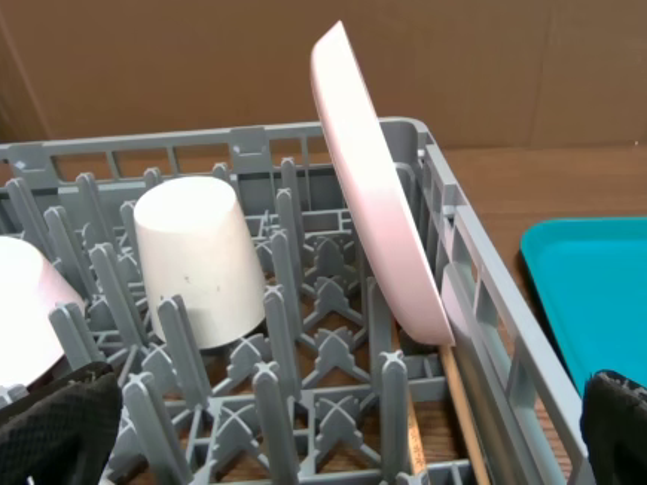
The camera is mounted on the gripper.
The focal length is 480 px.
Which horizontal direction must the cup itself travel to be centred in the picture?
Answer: Right.
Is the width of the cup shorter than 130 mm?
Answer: Yes.
